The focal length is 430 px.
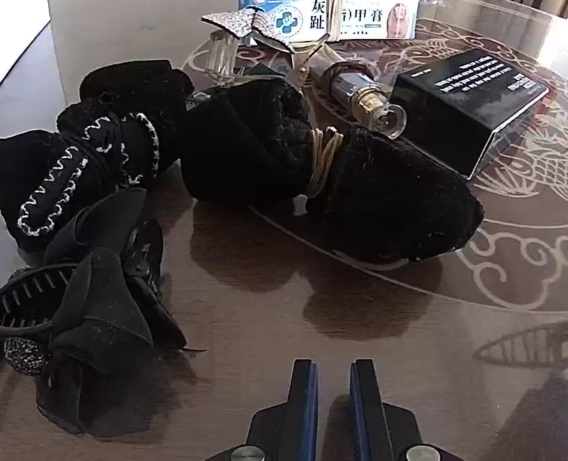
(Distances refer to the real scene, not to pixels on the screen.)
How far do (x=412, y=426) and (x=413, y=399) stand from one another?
0.046 m

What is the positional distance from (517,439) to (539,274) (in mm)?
80

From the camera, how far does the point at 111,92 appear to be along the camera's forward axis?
0.521 feet

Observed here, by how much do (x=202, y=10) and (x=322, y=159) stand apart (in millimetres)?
260

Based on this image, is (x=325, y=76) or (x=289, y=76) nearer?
(x=289, y=76)

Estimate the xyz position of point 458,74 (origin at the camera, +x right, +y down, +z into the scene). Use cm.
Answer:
(9.4, -8.8, 21.1)

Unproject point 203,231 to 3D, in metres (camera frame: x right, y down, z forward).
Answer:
(-0.032, 0.000, 0.167)

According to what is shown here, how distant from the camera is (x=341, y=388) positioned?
0.128 m

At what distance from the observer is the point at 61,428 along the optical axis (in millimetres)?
111

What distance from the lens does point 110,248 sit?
0.119m

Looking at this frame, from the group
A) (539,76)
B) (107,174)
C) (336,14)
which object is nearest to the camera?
(107,174)

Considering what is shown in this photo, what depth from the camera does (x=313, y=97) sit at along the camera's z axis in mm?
239

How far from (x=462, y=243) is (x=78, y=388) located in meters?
0.127

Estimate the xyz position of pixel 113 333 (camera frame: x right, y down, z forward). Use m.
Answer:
(-0.046, 0.026, 0.105)

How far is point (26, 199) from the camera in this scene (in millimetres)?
125

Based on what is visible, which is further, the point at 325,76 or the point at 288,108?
the point at 325,76

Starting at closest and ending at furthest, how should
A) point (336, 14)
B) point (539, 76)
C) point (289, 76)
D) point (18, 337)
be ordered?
point (18, 337)
point (289, 76)
point (336, 14)
point (539, 76)

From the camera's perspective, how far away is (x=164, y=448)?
111mm

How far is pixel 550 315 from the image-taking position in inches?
5.95

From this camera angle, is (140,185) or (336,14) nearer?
(140,185)

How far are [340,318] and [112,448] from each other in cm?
8.7

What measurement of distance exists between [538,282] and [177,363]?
0.492ft

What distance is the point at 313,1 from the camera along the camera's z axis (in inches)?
10.44
